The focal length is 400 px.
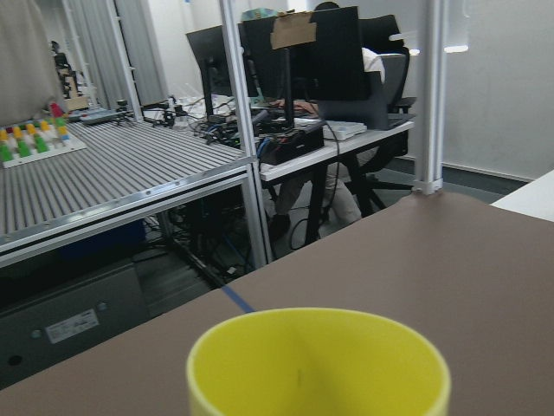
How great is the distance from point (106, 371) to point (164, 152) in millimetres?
1059

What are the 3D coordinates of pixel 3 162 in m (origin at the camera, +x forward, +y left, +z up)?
(1.526, 1.041, 0.182)

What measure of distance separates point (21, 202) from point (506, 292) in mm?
1160

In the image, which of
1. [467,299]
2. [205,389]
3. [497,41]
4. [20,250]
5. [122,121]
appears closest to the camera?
[205,389]

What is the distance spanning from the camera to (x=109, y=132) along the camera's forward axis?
6.367 feet

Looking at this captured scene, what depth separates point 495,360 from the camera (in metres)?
0.35

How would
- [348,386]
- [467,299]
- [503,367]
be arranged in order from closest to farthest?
[348,386] → [503,367] → [467,299]

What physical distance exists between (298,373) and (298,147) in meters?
1.20

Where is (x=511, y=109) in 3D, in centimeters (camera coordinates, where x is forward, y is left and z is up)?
(240.1, -139.7, 60.2)

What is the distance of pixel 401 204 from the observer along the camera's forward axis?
2.172 feet

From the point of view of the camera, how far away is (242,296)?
490mm

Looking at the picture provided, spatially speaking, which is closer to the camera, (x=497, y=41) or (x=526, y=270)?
(x=526, y=270)

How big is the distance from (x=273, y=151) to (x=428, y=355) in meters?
1.18

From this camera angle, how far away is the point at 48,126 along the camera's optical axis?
207.7 cm

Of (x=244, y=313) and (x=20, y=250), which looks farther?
(x=20, y=250)

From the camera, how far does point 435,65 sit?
59.2 centimetres

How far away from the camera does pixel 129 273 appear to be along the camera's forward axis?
129.9 cm

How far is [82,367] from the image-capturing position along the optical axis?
418 millimetres

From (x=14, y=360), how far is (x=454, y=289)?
129.1cm

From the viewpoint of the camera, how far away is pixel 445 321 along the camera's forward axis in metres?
0.40

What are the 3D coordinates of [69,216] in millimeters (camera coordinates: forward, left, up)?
(950, 490, -14)

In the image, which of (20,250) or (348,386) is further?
(20,250)
